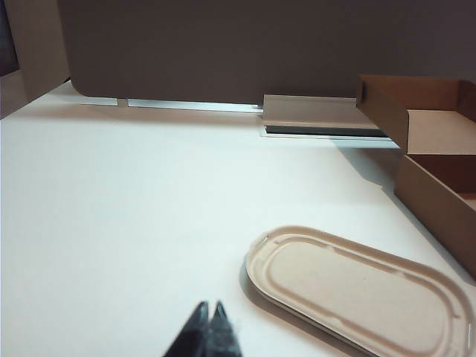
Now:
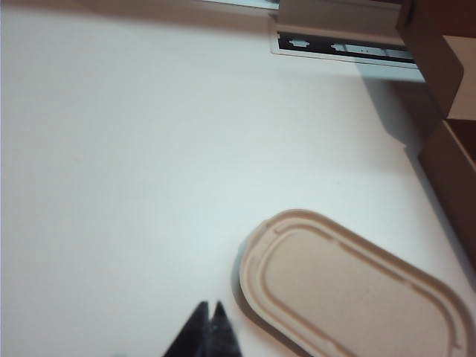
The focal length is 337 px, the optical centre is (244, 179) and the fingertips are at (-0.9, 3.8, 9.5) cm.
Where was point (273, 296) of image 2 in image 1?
[279, 286]
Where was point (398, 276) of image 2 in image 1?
[390, 268]
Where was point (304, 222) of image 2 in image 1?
[300, 236]
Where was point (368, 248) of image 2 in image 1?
[360, 250]
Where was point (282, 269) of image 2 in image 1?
[285, 267]
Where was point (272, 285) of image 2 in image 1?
[277, 279]
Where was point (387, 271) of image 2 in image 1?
[379, 265]
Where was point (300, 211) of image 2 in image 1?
[295, 227]
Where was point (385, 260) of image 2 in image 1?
[376, 258]
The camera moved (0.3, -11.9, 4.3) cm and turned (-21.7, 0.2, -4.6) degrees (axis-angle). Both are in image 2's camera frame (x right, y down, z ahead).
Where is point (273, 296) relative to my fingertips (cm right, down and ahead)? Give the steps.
Match in image 1: (279, 286)
Lens distortion: small
Corrected for the turn = (279, 286) rotated by (21.7, -0.2, 4.6) degrees = (273, 157)
Shift in y = 157 - 296 = -139 px
Pixels from centre = 157 - 179 = -22 px
Depth = (focal length * move down - pixels from centre * move ahead) / shift = (337 * (-11.9) - (-22) * 4.3) / (-139) = (-4010.3 - (-94.6)) / (-139) = -3915.7 / (-139) = 28.2 cm
Right of the camera = (x - centre x) * depth / focal length = (273 - 244) * 28.2 / 337 = 2.4 cm
Down from the camera = (y - centre y) * depth / focal length = (296 - 179) * 28.2 / 337 = 9.8 cm
Offset = (right, down, depth) - fingertips = (2.4, 9.8, 28.2) - (-0.9, 3.8, 9.5) = (3.3, 6.0, 18.7) cm
Between the fingers? no
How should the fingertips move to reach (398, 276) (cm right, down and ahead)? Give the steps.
Match in image 1: (390, 268)
Lens distortion: small
Corrected for the turn = (390, 268) rotated by (21.7, -0.2, 4.6) degrees = (382, 149)
Shift in y = 149 - 276 = -127 px
Pixels from centre = 149 - 179 = -30 px
Depth = (focal length * move down - pixels from centre * move ahead) / shift = (337 * (-11.9) - (-30) * 4.3) / (-127) = (-4010.3 - (-129)) / (-127) = -3881.3 / (-127) = 30.6 cm
Right of the camera = (x - centre x) * depth / focal length = (398 - 244) * 30.6 / 337 = 14.0 cm
Down from the camera = (y - centre y) * depth / focal length = (276 - 179) * 30.6 / 337 = 8.8 cm
Offset = (right, down, depth) - fingertips = (14.0, 8.8, 30.6) - (-0.9, 3.8, 9.5) = (14.9, 5.0, 21.1) cm
Between the fingers? no
